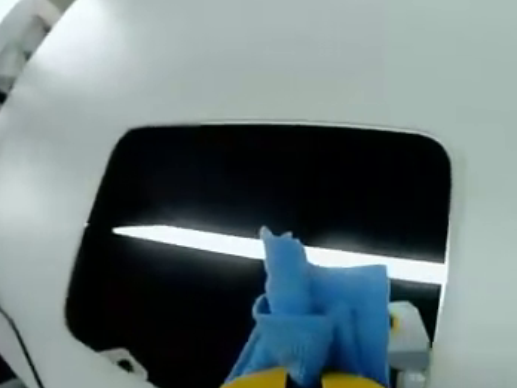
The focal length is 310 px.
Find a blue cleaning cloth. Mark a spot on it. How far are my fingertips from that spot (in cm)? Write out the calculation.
Where the fingertips would meet: at (314, 358), depth ≈ 12.8 cm
Blue cleaning cloth: at (323, 320), depth ≈ 10.3 cm
Forward = object depth - fingertip depth = 10.3 - 12.8 = -2.5 cm
Right of the fingertips ≈ 0.1 cm
Down from the fingertips ≈ -2.5 cm
Distance = √(forward² + right² + down²) = √((-2.5)² + 0.1² + (-2.5)²) = 3.5 cm
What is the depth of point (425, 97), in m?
0.157
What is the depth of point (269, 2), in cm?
22.5
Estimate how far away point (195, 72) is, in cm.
21.8
